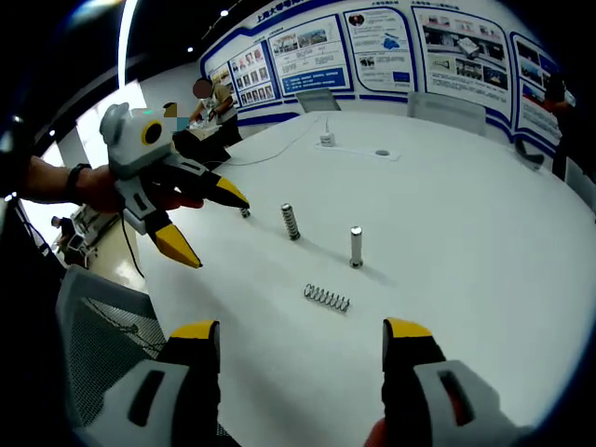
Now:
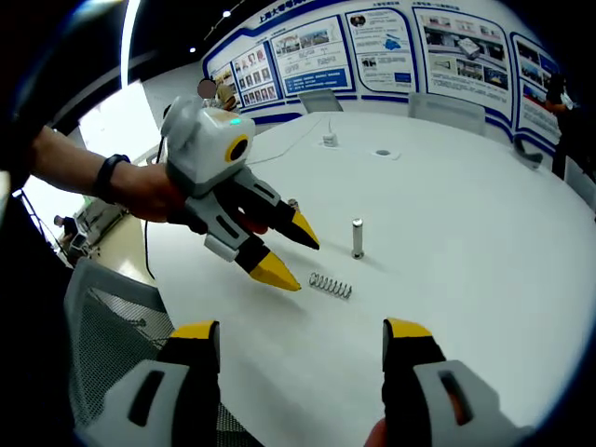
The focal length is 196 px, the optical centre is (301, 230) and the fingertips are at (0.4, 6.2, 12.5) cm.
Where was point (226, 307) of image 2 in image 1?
[220, 316]
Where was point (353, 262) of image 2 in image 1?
[351, 271]
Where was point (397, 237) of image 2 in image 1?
[397, 245]
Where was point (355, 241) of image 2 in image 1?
[353, 250]
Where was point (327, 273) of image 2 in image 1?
[323, 284]
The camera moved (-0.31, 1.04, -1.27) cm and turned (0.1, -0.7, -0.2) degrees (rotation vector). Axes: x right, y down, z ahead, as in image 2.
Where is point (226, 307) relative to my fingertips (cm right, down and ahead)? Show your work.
Same point in image 1: (220, 316)
Lens distortion: too large to triangulate
Estimated depth ~ 22.8 cm
Right of the camera ~ -9.8 cm
Down from the camera ~ 10.0 cm
From the fingertips = (right, down, depth) - fingertips = (-9.8, 10.0, 22.8) - (0.4, 6.2, 12.5) = (-10.2, 3.8, 10.3) cm
Between the fingers? no
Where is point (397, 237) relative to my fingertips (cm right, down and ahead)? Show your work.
Same point in image 1: (397, 245)
Lens distortion: small
Corrected for the turn = (397, 245) rotated by (-0.1, 0.7, 0.2) degrees = (400, 246)
Disparity in y = 246 - 237 = 9 px, too small to triangulate
Estimated depth ~ 25.6 cm
Right of the camera ~ 13.6 cm
Down from the camera ~ 1.0 cm
From the fingertips = (right, down, depth) - fingertips = (13.6, 1.0, 25.6) - (0.4, 6.2, 12.5) = (13.2, -5.2, 13.1) cm
Between the fingers? no
